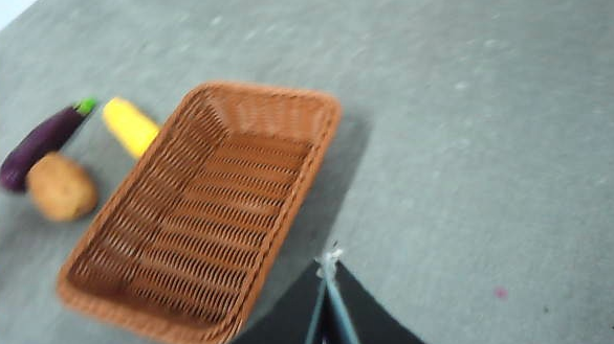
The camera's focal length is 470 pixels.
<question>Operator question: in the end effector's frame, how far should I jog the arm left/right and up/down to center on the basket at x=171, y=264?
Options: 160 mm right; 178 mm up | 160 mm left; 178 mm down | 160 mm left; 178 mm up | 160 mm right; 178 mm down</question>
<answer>160 mm left; 178 mm down</answer>
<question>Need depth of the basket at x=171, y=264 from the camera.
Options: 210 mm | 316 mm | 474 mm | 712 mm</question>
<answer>474 mm</answer>
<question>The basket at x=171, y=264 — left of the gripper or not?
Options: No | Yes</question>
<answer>Yes</answer>
